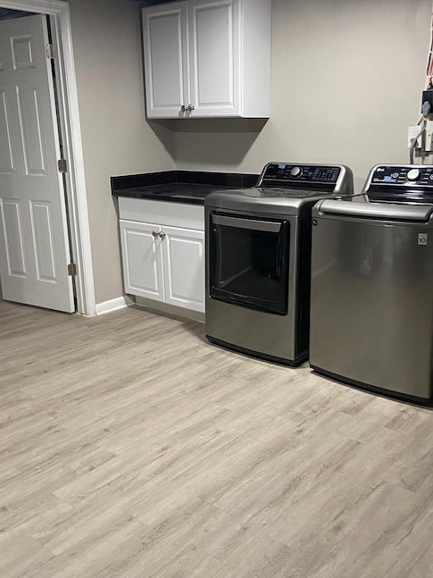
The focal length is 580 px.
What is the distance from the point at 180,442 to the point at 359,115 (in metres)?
2.21

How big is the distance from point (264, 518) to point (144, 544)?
42 cm

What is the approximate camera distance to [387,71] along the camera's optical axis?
331 cm

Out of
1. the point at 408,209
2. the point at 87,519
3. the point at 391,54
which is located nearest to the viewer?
the point at 87,519

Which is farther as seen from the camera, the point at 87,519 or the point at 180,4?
the point at 180,4

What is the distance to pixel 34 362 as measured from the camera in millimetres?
3452

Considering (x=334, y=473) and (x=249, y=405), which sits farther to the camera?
(x=249, y=405)

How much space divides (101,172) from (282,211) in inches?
65.6

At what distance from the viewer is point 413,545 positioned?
1.90 m

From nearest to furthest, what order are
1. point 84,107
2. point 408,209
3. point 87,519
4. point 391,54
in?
point 87,519 → point 408,209 → point 391,54 → point 84,107

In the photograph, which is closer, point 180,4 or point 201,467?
point 201,467

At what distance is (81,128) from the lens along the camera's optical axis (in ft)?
12.9

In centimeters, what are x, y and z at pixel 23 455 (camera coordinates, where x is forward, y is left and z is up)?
(248, 81, -70)

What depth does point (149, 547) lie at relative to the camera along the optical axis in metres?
1.93

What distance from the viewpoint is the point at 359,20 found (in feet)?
11.0

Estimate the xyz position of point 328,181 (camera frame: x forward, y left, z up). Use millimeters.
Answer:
(3501, -682, 655)

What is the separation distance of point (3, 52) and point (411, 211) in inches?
121

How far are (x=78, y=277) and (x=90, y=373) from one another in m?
1.15

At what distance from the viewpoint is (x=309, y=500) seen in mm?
2131

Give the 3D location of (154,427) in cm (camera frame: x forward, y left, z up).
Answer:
(267, 28, -63)

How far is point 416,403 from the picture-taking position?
280 cm

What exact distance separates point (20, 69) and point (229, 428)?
2.88 m

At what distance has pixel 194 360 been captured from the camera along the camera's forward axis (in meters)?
3.40
